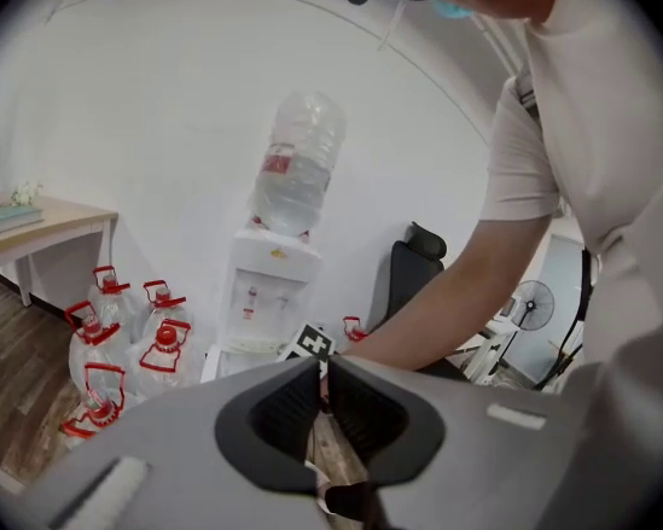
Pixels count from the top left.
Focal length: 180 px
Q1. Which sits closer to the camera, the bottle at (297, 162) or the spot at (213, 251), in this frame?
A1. The bottle at (297, 162) is closer.

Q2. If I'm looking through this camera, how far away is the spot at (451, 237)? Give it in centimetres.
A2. The spot at (451, 237) sits about 127.9 centimetres away.

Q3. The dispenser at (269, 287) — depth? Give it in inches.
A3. The camera is 23.5 inches from the dispenser at (269, 287).

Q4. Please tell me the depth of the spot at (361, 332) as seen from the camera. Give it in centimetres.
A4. 88.7 centimetres or so.

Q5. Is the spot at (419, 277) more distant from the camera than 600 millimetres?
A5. Yes

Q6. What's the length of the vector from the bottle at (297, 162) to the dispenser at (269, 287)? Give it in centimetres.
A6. My estimate is 42.6 centimetres.

